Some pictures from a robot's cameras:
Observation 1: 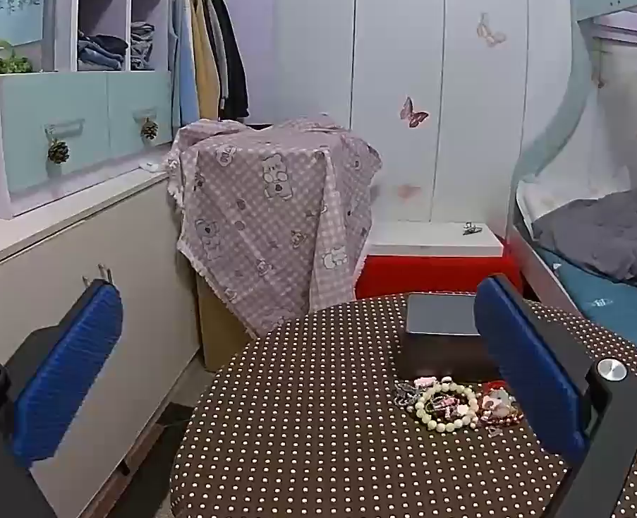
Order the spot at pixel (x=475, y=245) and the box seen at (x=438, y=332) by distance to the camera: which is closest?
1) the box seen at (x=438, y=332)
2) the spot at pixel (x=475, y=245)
1)
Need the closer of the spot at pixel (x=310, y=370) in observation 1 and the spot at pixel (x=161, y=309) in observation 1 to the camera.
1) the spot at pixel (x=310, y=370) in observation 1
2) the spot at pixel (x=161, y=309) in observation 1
1)
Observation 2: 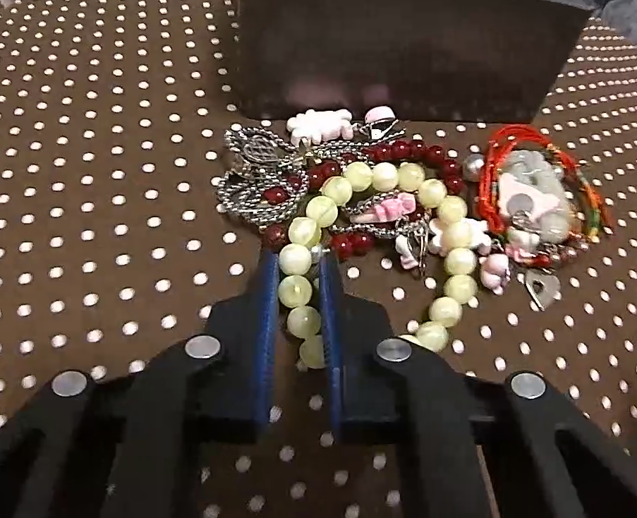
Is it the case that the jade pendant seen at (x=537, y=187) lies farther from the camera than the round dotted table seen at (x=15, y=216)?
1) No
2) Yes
2)
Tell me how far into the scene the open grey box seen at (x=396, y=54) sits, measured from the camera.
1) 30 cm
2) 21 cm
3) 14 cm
3)
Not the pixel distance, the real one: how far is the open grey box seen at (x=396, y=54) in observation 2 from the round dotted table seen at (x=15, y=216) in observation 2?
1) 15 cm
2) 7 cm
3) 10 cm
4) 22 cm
1)
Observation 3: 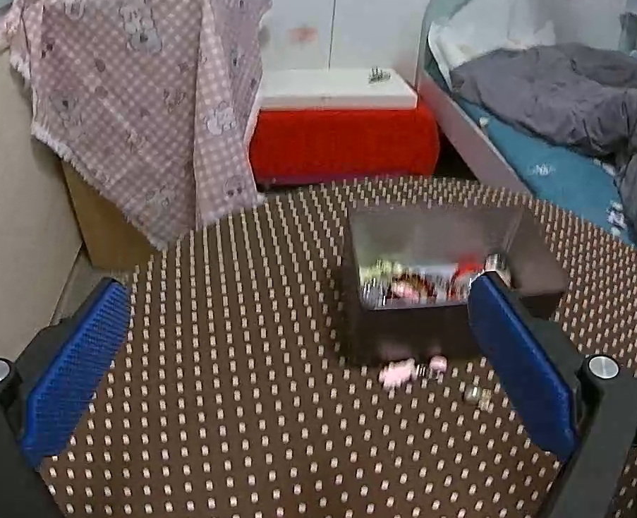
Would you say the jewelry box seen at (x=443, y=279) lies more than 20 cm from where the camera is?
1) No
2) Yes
2)
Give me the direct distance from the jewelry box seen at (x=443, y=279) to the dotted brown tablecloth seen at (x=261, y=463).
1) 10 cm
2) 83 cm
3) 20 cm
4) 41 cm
3)
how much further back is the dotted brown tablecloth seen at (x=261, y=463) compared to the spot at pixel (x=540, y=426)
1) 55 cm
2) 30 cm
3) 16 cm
3)
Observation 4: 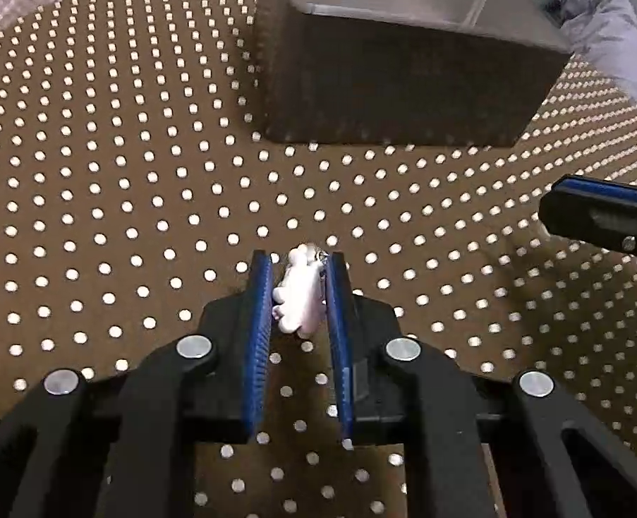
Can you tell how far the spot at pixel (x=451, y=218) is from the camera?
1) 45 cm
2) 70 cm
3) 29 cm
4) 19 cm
4)
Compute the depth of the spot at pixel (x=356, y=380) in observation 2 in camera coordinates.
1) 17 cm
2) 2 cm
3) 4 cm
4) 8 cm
4)
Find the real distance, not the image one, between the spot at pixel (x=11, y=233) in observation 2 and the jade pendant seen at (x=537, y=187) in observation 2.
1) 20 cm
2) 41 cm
1)
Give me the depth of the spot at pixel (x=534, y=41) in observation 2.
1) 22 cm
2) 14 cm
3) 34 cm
2)
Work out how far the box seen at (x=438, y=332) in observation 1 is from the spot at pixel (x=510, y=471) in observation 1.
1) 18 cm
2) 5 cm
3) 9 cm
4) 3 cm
1)
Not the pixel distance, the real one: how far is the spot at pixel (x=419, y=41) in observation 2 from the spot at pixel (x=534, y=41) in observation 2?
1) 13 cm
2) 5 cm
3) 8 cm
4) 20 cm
2)
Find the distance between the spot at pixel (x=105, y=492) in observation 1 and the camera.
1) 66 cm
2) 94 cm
2)
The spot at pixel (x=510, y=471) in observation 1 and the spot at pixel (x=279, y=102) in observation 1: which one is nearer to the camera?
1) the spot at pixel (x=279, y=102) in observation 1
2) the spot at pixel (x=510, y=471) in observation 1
2)
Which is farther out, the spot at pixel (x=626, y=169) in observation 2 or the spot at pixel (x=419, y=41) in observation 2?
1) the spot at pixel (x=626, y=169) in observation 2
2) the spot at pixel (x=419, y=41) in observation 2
1)
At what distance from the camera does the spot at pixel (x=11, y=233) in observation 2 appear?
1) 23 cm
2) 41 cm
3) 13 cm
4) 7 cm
3)
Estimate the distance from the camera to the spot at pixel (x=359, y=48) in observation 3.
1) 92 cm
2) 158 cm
2)
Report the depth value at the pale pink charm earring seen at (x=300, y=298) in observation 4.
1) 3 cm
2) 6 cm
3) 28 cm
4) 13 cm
4)
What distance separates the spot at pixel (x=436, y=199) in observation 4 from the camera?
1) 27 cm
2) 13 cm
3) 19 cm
3)
